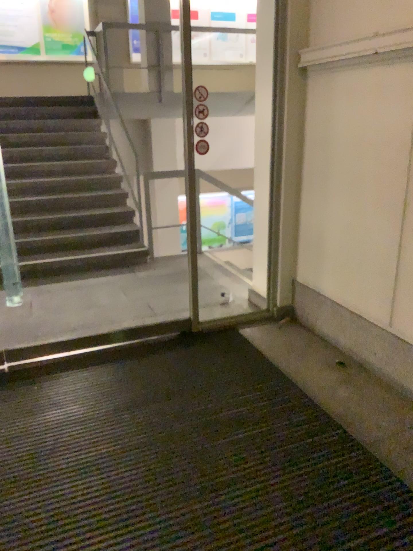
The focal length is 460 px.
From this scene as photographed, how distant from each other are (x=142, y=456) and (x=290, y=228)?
190cm

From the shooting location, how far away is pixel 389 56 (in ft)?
7.53

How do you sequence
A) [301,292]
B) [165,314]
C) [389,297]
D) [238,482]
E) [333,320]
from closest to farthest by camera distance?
1. [238,482]
2. [389,297]
3. [333,320]
4. [301,292]
5. [165,314]

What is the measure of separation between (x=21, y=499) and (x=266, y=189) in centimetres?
241

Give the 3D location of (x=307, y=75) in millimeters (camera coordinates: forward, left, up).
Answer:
(2957, -653, 1243)

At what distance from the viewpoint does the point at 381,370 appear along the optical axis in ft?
8.62

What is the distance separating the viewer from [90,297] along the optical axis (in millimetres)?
4074

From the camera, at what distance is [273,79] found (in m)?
3.06

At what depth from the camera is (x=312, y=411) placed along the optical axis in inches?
94.2

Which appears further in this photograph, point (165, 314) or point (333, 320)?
point (165, 314)

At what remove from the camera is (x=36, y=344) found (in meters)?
3.08

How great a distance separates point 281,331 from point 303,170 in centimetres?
114

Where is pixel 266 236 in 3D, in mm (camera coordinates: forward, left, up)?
(3408, -451, 241)

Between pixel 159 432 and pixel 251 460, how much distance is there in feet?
1.58

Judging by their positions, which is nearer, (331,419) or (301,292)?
(331,419)

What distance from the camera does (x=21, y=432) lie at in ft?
7.46

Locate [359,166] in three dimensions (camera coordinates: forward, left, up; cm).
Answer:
(261, -87, 59)

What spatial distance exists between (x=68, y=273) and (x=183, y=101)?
2516 millimetres

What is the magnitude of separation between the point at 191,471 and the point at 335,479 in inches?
24.0

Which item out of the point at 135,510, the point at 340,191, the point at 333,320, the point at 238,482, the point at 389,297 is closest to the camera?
the point at 135,510

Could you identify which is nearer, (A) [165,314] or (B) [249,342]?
(B) [249,342]

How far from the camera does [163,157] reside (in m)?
4.97

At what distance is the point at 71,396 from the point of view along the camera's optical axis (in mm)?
2574
